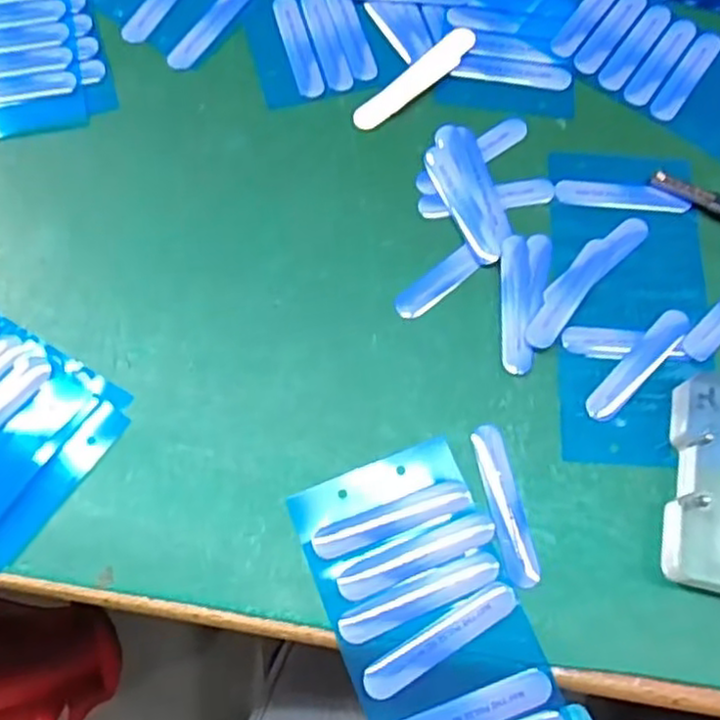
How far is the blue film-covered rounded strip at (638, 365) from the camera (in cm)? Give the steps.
Edges: (685, 314), (590, 418)
Actual size ≈ 4.8 cm
Size in pixels = √((685 - 590)² + (418 - 314)²) = 141 px
Focal length ≈ 710 px
Depth = focal length × actual size / size in pixels = 710 × 4.8 / 141 = 24.2 cm
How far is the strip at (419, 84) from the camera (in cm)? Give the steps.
Edges: (357, 129), (473, 32)
Actual size ≈ 5.9 cm
Size in pixels = √((473 - 357)² + (129 - 32)²) = 151 px
Depth = focal length × actual size / size in pixels = 710 × 5.9 / 151 = 27.7 cm
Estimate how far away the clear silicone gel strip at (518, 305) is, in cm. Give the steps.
Edges: (513, 235), (518, 376)
Actual size ≈ 4.9 cm
Size in pixels = √((518 - 513)² + (376 - 235)²) = 141 px
Depth = focal length × actual size / size in pixels = 710 × 4.9 / 141 = 24.7 cm
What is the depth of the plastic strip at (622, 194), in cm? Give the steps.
Edges: (554, 193), (687, 202)
Actual size ≈ 5.0 cm
Size in pixels = √((687 - 554)² + (202 - 193)²) = 133 px
Depth = focal length × actual size / size in pixels = 710 × 5.0 / 133 = 26.7 cm
